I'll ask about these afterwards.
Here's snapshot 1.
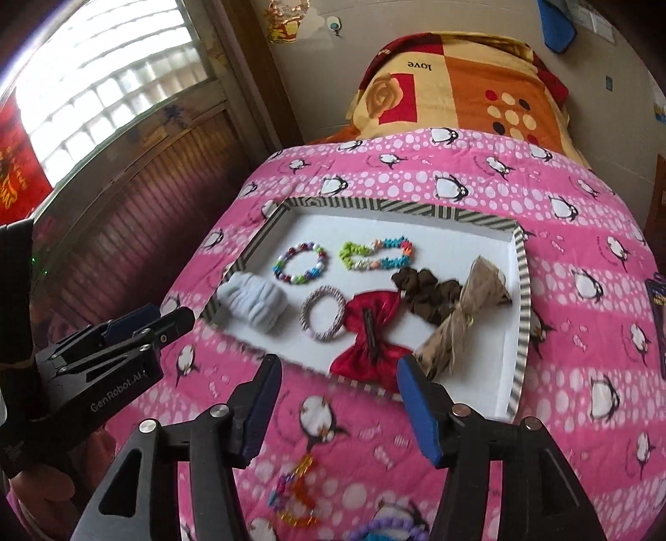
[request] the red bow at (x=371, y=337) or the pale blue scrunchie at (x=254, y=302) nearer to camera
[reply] the red bow
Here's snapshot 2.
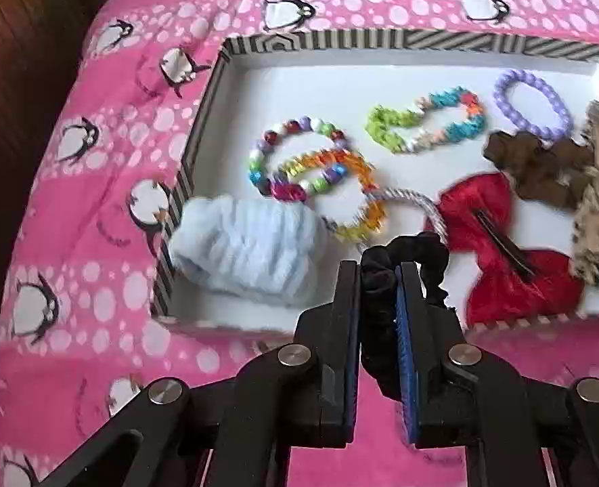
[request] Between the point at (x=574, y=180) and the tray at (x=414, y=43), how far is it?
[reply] 6.4 in
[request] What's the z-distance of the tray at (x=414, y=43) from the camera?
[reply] 11.3 in
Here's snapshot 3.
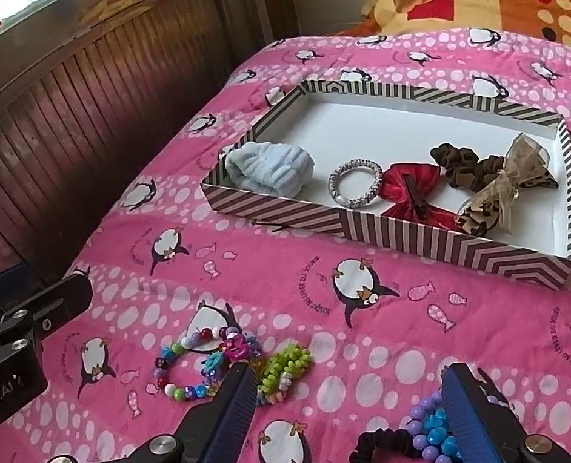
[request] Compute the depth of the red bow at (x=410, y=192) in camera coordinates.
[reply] 11.8 in
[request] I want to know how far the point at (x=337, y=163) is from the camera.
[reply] 15.0 in
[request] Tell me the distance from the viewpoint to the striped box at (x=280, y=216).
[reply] 12.8 in
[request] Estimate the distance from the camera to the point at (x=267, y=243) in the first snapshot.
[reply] 13.8 in
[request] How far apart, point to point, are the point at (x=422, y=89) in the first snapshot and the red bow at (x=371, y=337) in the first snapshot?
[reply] 20.8 in
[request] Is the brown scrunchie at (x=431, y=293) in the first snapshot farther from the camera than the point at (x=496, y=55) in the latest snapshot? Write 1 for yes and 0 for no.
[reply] 0
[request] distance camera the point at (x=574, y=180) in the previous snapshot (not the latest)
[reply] 8.7 in
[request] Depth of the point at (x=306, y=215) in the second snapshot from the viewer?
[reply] 8.7 in
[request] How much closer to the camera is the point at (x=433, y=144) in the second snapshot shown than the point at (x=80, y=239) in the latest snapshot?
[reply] 10.1 in
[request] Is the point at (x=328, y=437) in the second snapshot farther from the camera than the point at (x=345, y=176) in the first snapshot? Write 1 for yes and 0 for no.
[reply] 0
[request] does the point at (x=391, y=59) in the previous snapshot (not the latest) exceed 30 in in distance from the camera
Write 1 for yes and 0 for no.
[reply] 0
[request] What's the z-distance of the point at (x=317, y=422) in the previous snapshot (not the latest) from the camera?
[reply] 2.7 in
